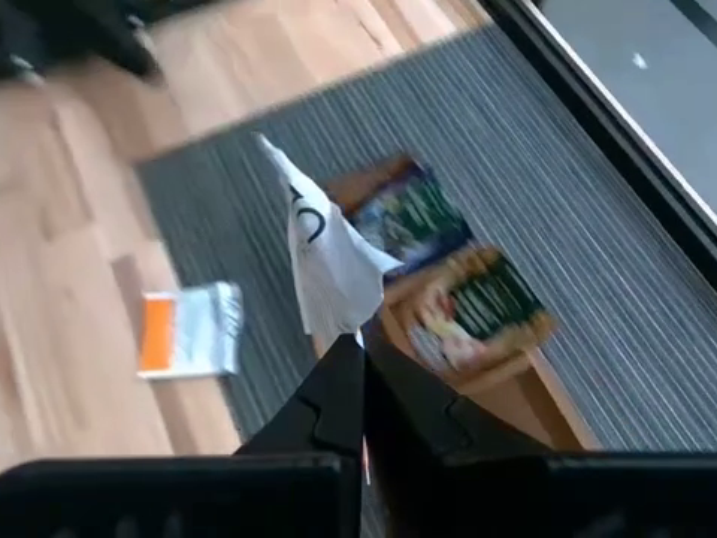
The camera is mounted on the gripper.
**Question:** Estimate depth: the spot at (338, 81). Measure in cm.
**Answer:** About 43.7cm from the camera.

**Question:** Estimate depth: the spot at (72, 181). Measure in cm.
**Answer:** About 39.0cm from the camera.

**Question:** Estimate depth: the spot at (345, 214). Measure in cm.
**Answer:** About 35.5cm from the camera.

